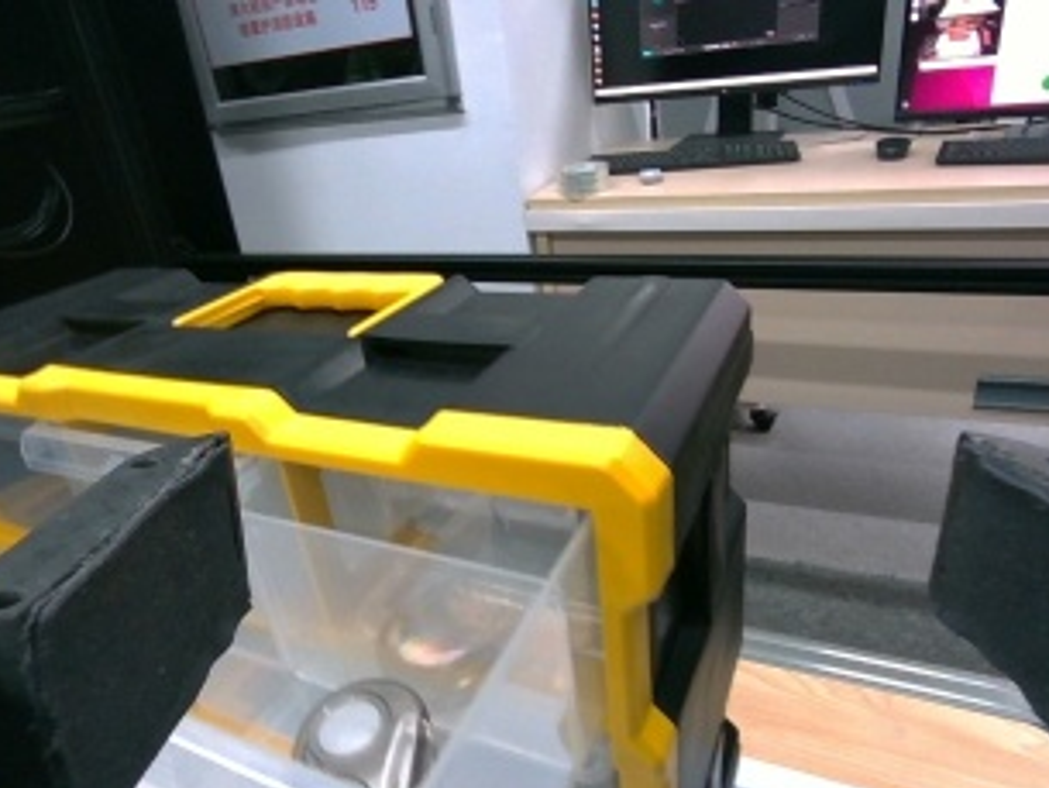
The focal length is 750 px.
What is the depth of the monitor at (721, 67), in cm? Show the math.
Actual size ≈ 57.3 cm
Edges: (593, 67), (878, 67)
Size in the image = 878 - 593 = 285 px
Distance from the camera = focal length * actual size / size in the image = 750 * 57.3 / 285 = 150.8 cm
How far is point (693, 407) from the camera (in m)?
0.23
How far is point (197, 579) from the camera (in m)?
0.08
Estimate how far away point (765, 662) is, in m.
0.56
